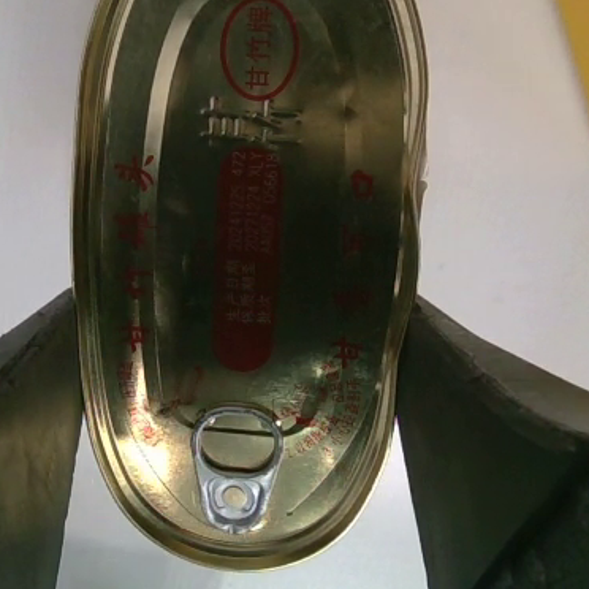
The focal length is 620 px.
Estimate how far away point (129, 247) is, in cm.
12.9
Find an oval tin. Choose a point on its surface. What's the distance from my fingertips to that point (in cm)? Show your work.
Where the fingertips would meet: at (240, 303), depth ~ 14.9 cm
Oval tin: at (250, 125), depth ~ 12.2 cm
Forward = object depth - fingertip depth = 12.2 - 14.9 = -2.7 cm
Right of the fingertips ~ 0.2 cm
Down from the fingertips ~ -3.8 cm
Total distance = sqrt(forward**2 + right**2 + down**2) = sqrt((-2.7)**2 + 0.2**2 + (-3.8)**2) = 4.7 cm
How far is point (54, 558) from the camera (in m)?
0.11
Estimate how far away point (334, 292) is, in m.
0.13
